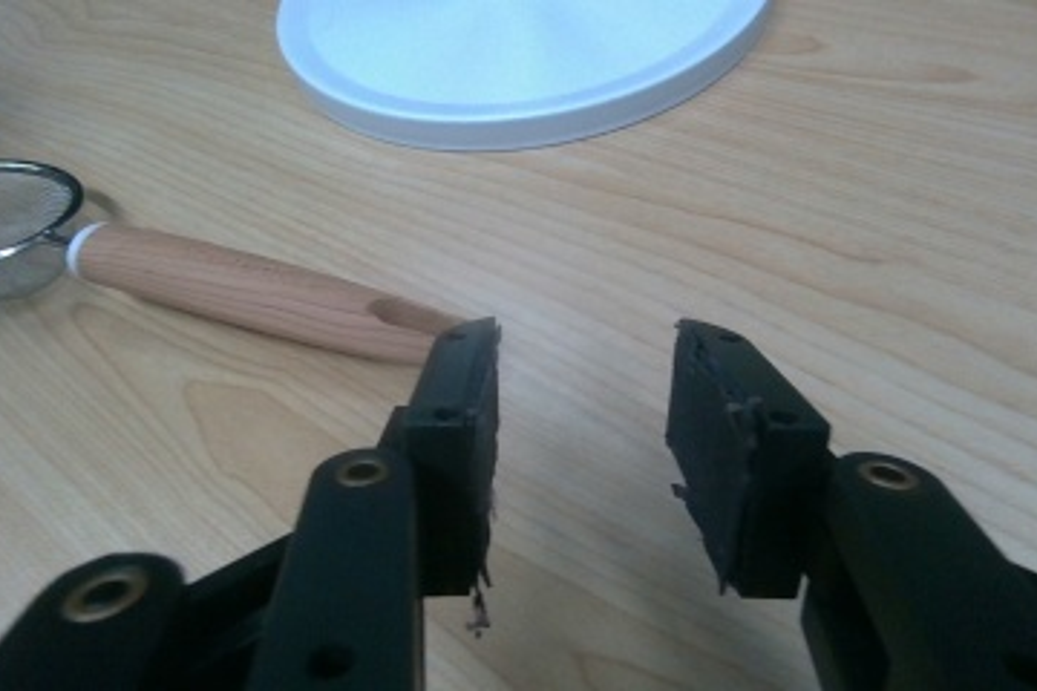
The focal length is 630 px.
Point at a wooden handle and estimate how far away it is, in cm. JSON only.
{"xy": [252, 292], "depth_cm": 16.5}
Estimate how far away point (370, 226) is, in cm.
20.0
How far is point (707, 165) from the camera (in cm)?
19.5
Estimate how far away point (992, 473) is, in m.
0.134
